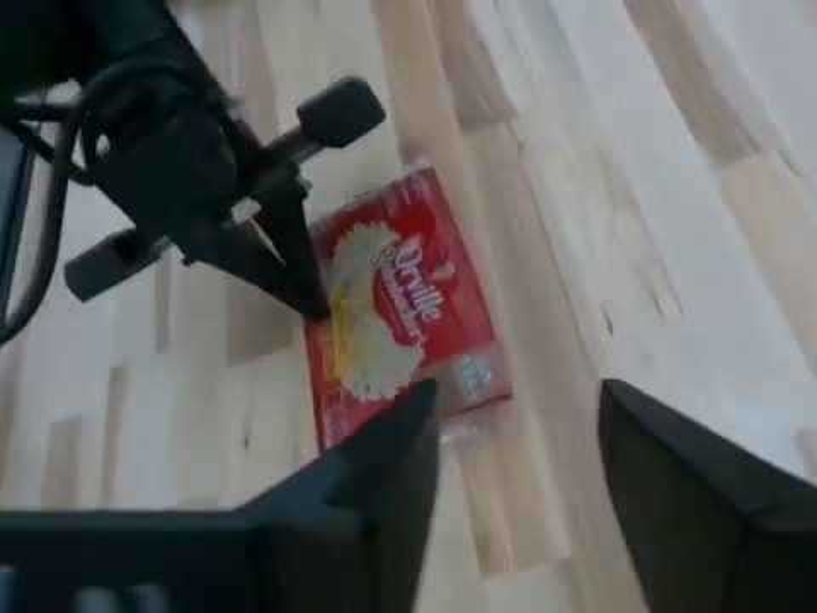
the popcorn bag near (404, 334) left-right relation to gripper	left
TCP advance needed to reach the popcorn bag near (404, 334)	18 cm
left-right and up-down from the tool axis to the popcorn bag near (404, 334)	left 4 cm, then down 6 cm
